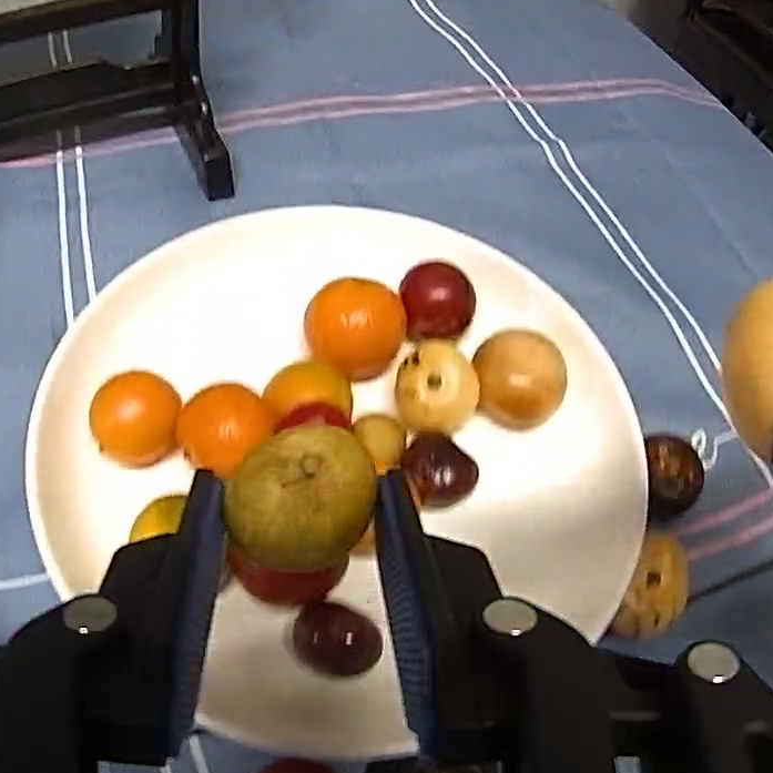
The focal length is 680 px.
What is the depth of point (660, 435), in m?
0.285
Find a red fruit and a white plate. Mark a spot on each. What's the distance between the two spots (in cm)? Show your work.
Red fruit: pixel (435, 293), depth ≈ 30.5 cm
White plate: pixel (206, 307), depth ≈ 32.6 cm
Difference across the image ≈ 10.6 cm
Depth difference = 32.6 - 30.5 = 2.1 cm
Straight-line distance = √(difference across the image² + depth difference²) = √(10.6² + 2.1²) = 10.8 cm
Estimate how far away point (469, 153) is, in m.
0.421
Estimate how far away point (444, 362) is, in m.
0.278
